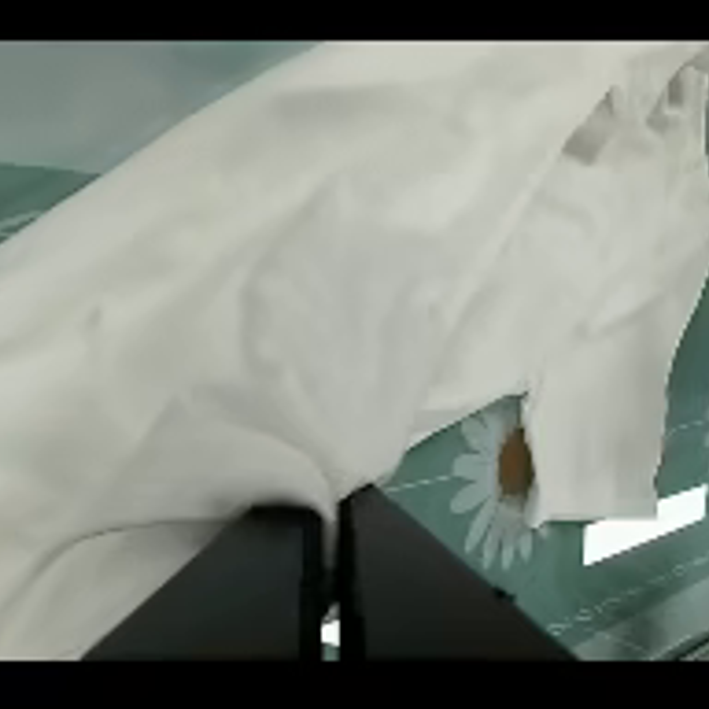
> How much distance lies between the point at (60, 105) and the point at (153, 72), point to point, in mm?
roughly 38 mm
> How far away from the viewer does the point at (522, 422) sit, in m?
roughly 0.500 m
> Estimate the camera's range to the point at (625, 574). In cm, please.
roughly 60.9 cm
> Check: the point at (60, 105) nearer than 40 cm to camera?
yep
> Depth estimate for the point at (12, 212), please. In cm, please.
roughly 28.0 cm
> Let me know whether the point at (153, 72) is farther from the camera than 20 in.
nope
